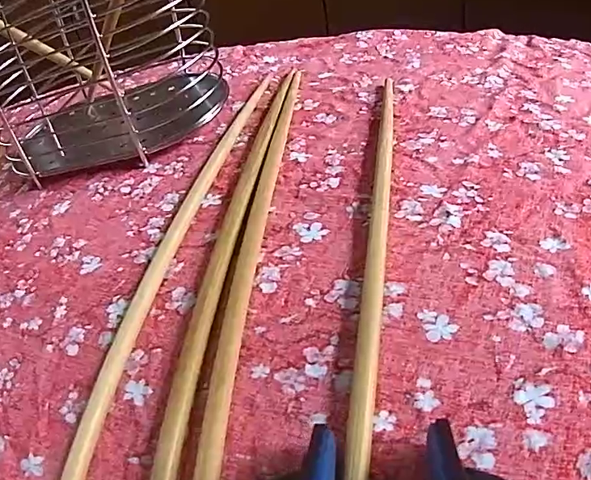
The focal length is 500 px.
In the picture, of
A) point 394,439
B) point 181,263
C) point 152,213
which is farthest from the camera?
point 152,213

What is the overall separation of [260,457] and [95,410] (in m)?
0.056

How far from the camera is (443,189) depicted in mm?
195

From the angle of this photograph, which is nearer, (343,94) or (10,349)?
(10,349)

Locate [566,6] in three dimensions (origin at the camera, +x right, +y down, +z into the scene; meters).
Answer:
(0.711, -0.692, 1.137)

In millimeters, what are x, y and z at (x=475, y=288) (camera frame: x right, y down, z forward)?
(58, 15, 153)

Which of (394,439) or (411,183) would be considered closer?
(394,439)

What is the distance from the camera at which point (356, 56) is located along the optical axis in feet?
1.012

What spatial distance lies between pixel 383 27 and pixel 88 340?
51.96 inches

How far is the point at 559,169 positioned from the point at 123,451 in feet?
0.665

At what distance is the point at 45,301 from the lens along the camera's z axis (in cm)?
19.0

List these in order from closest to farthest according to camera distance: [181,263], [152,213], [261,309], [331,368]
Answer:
[331,368], [261,309], [181,263], [152,213]

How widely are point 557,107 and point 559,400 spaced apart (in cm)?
18.0

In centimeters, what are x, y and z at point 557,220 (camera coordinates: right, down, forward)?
(9.9, -1.0, 17.3)

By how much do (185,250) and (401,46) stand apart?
21.1 cm

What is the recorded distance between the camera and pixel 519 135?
21.8 centimetres

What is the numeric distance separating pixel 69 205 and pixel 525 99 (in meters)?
0.247

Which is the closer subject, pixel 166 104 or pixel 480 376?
pixel 480 376

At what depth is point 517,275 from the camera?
0.504 ft

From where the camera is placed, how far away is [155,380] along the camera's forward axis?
15.0cm

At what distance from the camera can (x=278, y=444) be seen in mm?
126

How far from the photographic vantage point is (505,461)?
0.109 m

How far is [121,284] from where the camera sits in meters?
0.187
